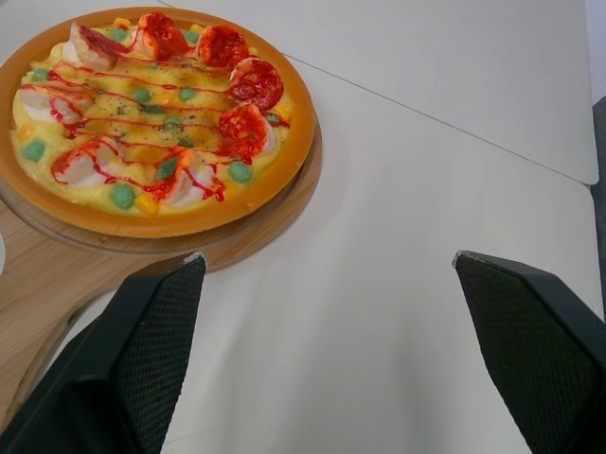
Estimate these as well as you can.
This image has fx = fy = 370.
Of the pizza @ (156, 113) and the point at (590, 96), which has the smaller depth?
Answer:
The pizza @ (156, 113) is in front.
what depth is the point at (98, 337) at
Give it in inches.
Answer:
About 2.3 in.
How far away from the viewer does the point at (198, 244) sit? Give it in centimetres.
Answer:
Roughly 18.6 cm from the viewpoint.
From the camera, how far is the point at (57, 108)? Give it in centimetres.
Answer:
The point at (57, 108) sits about 18.1 cm away.
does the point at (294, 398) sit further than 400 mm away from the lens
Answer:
no
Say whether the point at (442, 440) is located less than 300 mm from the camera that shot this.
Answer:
yes
